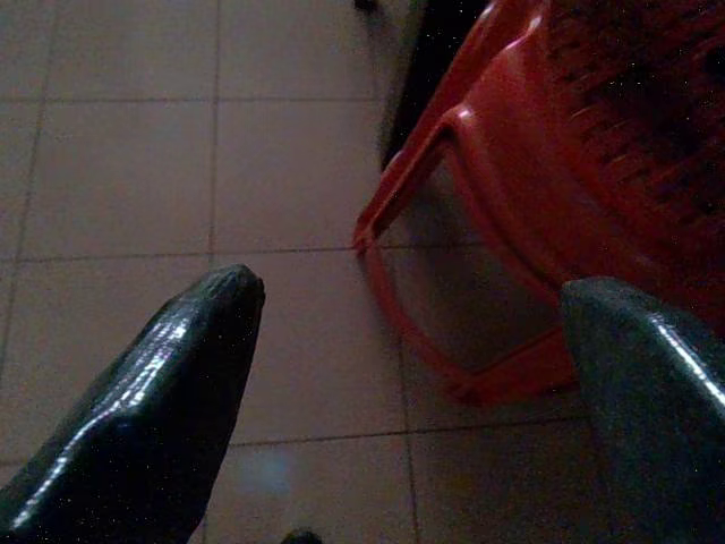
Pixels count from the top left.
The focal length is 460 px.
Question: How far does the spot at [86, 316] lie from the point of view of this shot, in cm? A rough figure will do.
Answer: About 70 cm.

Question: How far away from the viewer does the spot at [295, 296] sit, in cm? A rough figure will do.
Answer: About 75 cm.

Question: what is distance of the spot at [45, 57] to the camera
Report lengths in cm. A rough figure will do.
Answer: About 86 cm.

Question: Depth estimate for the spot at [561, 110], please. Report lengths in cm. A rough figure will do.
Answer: About 32 cm.

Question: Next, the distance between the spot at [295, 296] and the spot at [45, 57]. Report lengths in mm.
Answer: About 653 mm.

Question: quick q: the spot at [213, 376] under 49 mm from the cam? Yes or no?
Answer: No.

